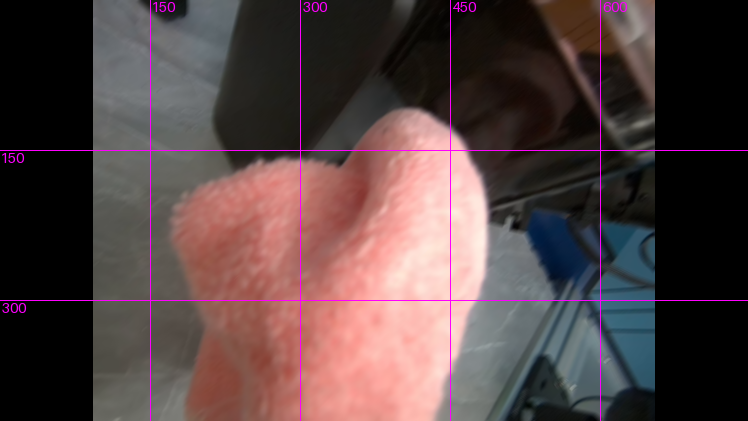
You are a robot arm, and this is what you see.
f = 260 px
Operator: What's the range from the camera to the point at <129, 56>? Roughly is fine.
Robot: 19 centimetres
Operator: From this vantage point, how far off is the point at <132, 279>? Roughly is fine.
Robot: 15 centimetres
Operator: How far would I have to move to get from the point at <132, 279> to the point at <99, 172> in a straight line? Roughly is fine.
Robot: 8 centimetres
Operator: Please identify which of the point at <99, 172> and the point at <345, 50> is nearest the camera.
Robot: The point at <345, 50>
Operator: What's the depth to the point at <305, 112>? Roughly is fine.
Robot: 14 centimetres
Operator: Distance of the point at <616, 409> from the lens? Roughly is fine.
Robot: 29 centimetres
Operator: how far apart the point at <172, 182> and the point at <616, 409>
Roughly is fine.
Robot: 45 centimetres
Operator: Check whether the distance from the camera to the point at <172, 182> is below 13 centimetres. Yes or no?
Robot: No
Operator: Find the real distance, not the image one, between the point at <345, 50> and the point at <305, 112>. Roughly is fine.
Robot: 4 centimetres
